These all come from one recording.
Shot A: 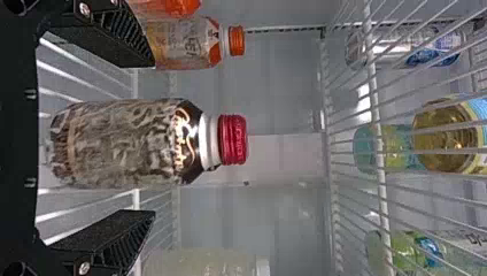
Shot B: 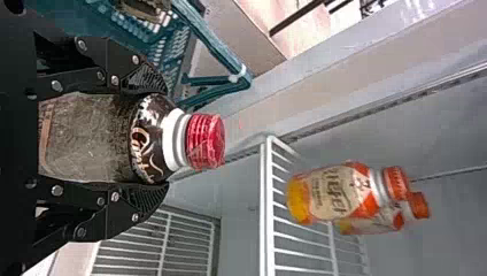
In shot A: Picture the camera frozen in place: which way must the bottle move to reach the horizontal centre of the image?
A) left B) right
B)
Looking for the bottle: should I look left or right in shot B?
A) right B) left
A)
